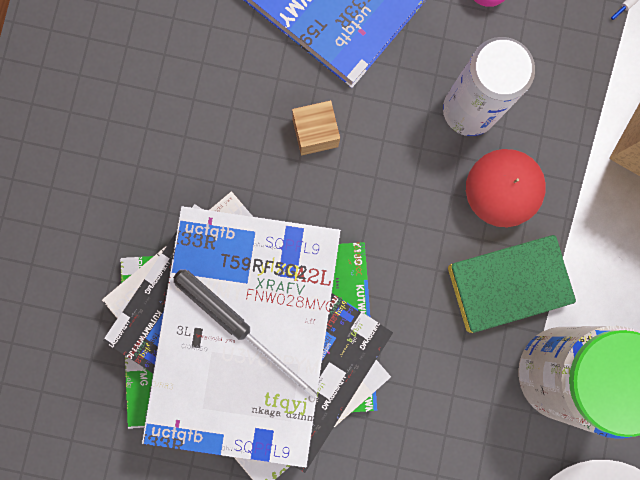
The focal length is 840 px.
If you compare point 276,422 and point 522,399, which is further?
point 522,399

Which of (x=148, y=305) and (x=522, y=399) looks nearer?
(x=148, y=305)

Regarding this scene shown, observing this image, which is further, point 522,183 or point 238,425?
point 522,183

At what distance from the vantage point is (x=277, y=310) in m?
0.70

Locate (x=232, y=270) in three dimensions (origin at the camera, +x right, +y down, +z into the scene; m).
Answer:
(-0.073, 0.026, 0.702)

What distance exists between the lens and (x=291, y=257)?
70.5 cm

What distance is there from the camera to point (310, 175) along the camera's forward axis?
796mm

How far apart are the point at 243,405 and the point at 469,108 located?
318 mm

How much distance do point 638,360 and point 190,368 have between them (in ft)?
1.16

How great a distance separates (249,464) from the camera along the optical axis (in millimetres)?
727

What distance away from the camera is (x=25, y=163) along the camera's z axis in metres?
0.79

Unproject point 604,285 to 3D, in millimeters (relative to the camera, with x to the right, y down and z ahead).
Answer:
(270, 43, 792)

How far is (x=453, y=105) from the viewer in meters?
0.76

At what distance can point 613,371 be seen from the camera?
24.86 inches

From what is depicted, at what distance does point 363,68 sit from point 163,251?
253 mm

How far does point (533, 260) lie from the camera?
0.77m

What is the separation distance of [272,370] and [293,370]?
0.02 metres
